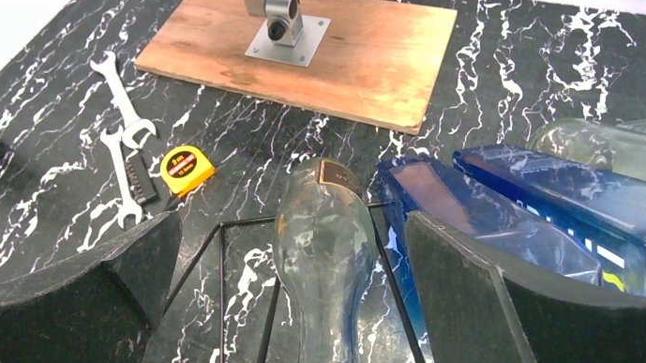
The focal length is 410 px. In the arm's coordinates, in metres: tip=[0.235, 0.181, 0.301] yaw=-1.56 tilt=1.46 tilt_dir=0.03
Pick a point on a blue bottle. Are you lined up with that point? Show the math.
Blue bottle: at (626, 216)
Spot straight below the gripper: (337, 348)
Error right in the image ≈ 0.156 m
Error up in the image ≈ 0.017 m
Image right, in the arm's axes = (cos(yaw), sin(yaw)) = (cos(-1.56), sin(-1.56)) = (0.011, -1.000)
Image up, in the arm's axes = (-sin(yaw), cos(yaw)) = (1.000, 0.011)
Move = error right × image right + error up × image up = 0.156 × (0.011, -1.000) + 0.017 × (1.000, 0.011) = (0.019, -0.156) m
Target = tip + move = (0.235, 0.181) + (0.019, -0.156) = (0.254, 0.025) m
Length of the move = √(0.019² + (-0.156)²) = 0.157 m
Lined up (within 0.02 m)? 0.157 ≥ 0.02, so no
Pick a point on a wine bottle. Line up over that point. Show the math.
Wine bottle: at (321, 211)
Spot straight below the gripper: (337, 348)
Error right in the image ≈ 0.005 m (measured parallel to the ground, though from here the point appears left of the landing spot)
Error up in the image ≈ 0.068 m
Image right, in the arm's axes = (cos(yaw), sin(yaw)) = (cos(-1.56), sin(-1.56)) = (0.011, -1.000)
Image up, in the arm's axes = (-sin(yaw), cos(yaw)) = (1.000, 0.011)
Move = error right × image right + error up × image up = 0.005 × (0.011, -1.000) + 0.068 × (1.000, 0.011) = (0.068, -0.004) m
Target = tip + move = (0.235, 0.181) + (0.068, -0.004) = (0.303, 0.177) m
Length of the move = √(0.068² + (-0.004)²) = 0.068 m
Already lined up (within 0.02 m)? 0.068 ≥ 0.02, so no
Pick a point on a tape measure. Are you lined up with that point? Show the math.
Tape measure: at (185, 171)
Spot straight below the gripper: (337, 348)
Error right in the image ≈ -0.171 m
Error up in the image ≈ 0.202 m
Image right, in the arm's axes = (cos(yaw), sin(yaw)) = (cos(-1.56), sin(-1.56)) = (0.011, -1.000)
Image up, in the arm's axes = (-sin(yaw), cos(yaw)) = (1.000, 0.011)
Move = error right × image right + error up × image up = -0.171 × (0.011, -1.000) + 0.202 × (1.000, 0.011) = (0.200, 0.173) m
Target = tip + move = (0.235, 0.181) + (0.200, 0.173) = (0.435, 0.354) m
Length of the move = √(0.200² + 0.173²) = 0.264 m
Lined up (within 0.02 m)? 0.264 ≥ 0.02, so no
